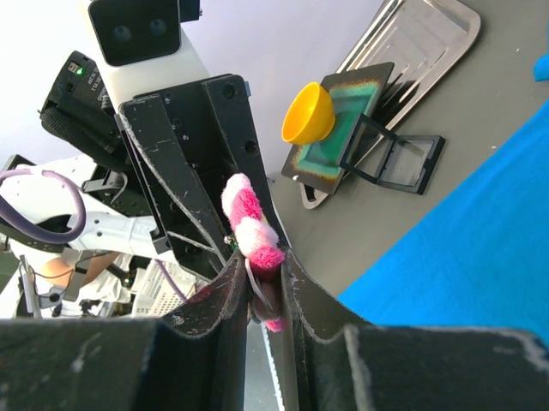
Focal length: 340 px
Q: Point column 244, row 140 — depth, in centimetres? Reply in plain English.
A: Seen from the camera, point column 244, row 140 lies at a depth of 18.1 cm.
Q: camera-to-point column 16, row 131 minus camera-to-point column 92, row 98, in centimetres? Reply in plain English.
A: In this image, point column 16, row 131 is behind point column 92, row 98 by roughly 45.7 cm.
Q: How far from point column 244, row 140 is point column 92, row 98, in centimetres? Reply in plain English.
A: The estimated distance from point column 244, row 140 to point column 92, row 98 is 12.1 cm.
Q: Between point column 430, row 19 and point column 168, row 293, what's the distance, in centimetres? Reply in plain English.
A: Taking depth into account, point column 430, row 19 and point column 168, row 293 are 89.2 cm apart.
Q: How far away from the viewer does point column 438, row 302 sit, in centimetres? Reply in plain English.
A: The camera is separated from point column 438, row 302 by 31.2 cm.
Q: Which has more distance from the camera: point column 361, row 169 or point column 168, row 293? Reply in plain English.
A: Of point column 168, row 293 and point column 361, row 169, the camera is farther from point column 168, row 293.
